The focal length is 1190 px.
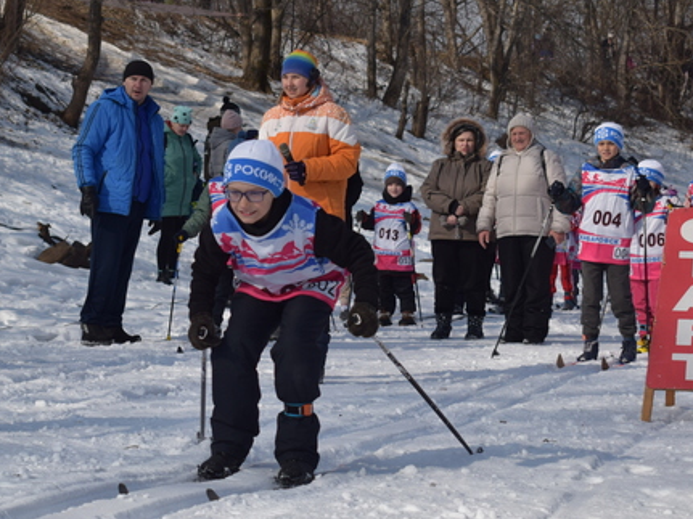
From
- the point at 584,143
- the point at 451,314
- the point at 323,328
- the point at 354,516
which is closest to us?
the point at 354,516

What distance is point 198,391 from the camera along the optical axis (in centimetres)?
710

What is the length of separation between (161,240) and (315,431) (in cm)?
714

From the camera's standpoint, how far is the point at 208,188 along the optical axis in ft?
34.9

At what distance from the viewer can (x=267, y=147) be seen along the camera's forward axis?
16.1 ft

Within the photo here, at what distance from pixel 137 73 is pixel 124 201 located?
1075mm

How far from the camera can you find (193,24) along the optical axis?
32.6 meters

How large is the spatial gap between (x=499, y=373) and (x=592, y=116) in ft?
104

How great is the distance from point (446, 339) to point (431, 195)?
1.49m

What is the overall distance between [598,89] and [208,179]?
98.9ft

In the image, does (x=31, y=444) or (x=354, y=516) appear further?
(x=31, y=444)

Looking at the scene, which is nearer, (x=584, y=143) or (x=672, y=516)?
(x=672, y=516)

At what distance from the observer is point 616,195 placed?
9713 mm

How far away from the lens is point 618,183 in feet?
32.2

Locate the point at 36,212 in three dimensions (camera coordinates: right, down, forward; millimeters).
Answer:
(-4027, -606, 15192)

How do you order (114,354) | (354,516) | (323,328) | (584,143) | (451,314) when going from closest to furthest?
(354,516) → (323,328) → (114,354) → (451,314) → (584,143)

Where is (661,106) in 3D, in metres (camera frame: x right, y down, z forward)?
(10.33, -5.04, 40.49)

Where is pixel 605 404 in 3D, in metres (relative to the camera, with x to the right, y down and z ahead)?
(1.52, 0.85, 7.22)

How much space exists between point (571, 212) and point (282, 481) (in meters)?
5.67

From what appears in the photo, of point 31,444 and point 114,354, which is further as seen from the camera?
point 114,354

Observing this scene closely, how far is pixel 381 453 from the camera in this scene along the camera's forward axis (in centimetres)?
546

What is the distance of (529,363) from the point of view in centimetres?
907

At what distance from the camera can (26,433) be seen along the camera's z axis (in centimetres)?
566
